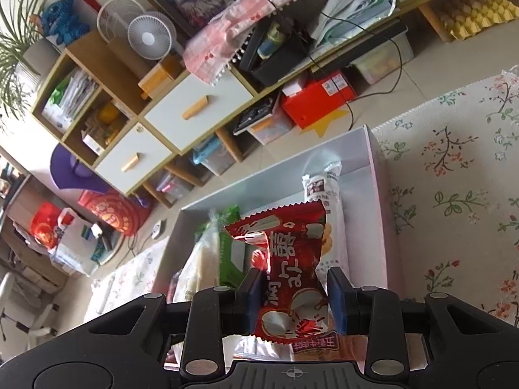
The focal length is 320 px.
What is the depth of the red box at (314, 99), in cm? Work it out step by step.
Real size ≈ 22.0 cm
Opposite edges: (289, 115), (347, 80)
Size in pixels = √((347 − 289)² + (115 − 80)²) = 68 px
Distance = focal length × real size / size in pixels = 320 × 22.0 / 68 = 103.5 cm
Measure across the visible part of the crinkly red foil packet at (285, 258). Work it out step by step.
Real size ≈ 5.9 cm
Opposite edges: (272, 209), (307, 338)
Size in pixels = √((307 − 272)² + (338 − 209)²) = 134 px
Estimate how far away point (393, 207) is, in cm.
24.8
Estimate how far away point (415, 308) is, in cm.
8.8
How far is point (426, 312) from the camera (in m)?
0.084
